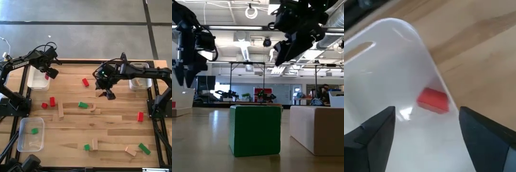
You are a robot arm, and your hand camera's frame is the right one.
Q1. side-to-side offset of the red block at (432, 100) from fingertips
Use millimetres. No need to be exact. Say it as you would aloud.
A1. Right eight millimetres.

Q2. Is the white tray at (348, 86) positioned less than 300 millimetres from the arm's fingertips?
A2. Yes.

